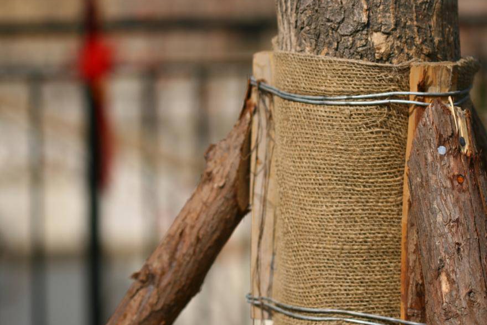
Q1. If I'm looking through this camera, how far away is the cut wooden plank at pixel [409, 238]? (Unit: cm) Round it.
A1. I'd estimate 111 cm.

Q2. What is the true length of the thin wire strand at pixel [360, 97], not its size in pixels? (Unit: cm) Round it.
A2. 23 cm or so.

